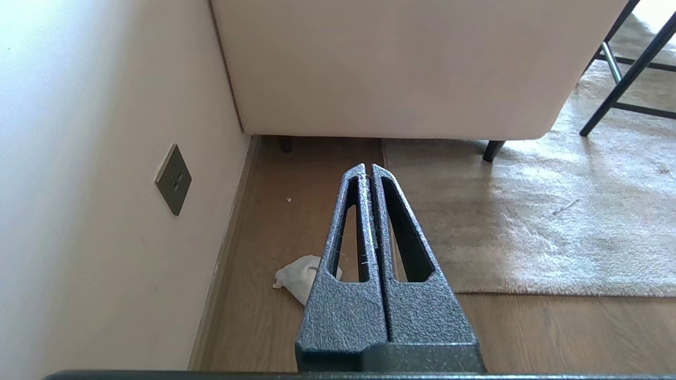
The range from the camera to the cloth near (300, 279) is 76.3cm.
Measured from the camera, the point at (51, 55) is 30.9cm away.
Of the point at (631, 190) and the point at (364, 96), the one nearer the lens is the point at (364, 96).
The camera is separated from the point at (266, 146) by 111.4cm.
